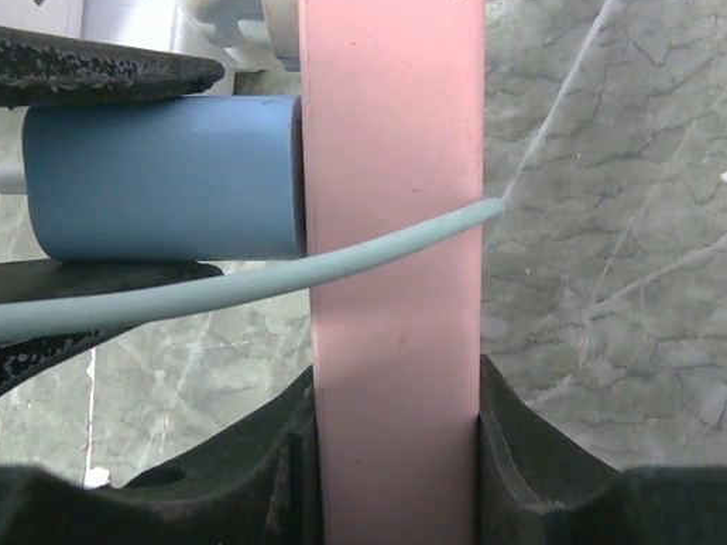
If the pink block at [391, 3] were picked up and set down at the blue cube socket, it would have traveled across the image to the left.
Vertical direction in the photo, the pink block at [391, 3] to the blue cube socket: down.
